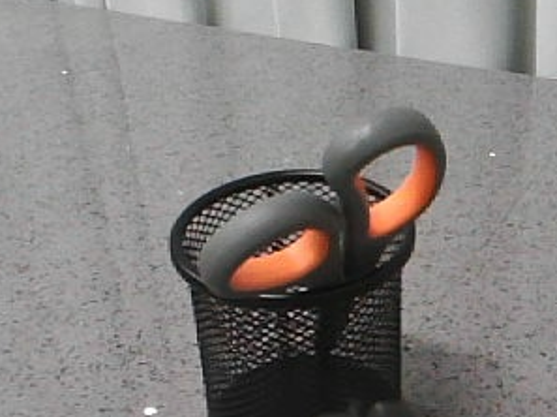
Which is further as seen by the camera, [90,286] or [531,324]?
[90,286]

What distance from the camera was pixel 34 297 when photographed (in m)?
0.486

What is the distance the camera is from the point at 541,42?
0.678 meters

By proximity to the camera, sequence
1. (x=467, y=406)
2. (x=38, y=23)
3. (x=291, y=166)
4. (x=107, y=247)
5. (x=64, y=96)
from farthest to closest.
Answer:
(x=38, y=23) > (x=64, y=96) > (x=291, y=166) > (x=107, y=247) > (x=467, y=406)

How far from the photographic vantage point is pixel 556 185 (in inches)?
21.31

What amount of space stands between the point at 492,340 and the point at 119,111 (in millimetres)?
368

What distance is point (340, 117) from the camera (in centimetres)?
65.1

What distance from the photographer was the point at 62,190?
0.589 meters

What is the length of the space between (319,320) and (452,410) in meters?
0.122

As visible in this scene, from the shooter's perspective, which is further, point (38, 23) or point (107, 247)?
point (38, 23)

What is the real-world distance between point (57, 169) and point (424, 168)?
0.380 m

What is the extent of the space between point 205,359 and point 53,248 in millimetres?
226

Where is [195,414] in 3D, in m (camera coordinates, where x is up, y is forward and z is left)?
(-0.088, 0.397, 0.035)

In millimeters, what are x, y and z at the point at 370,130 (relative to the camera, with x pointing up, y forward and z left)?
(22, 256, -26)

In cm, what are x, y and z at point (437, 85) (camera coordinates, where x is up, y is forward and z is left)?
(9.3, 68.5, -12.0)

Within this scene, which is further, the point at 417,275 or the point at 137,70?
the point at 137,70

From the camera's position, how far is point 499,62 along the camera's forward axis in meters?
0.706

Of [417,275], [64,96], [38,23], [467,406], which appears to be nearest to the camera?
[467,406]

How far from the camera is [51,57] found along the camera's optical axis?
0.793m

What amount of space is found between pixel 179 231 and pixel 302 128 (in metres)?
0.315

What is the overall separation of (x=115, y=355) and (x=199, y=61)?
0.378 metres

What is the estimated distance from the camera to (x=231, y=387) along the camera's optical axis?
322 mm

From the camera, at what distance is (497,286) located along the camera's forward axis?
45.7 centimetres
